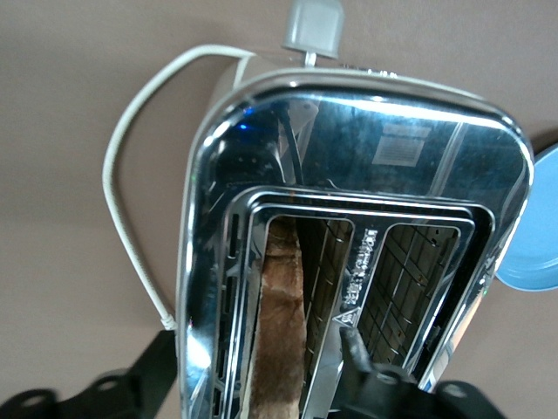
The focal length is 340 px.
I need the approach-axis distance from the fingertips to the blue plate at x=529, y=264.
0.246 m
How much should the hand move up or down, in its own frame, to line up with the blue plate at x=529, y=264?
down: 0.022 m
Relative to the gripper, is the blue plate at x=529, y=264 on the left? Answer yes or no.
no
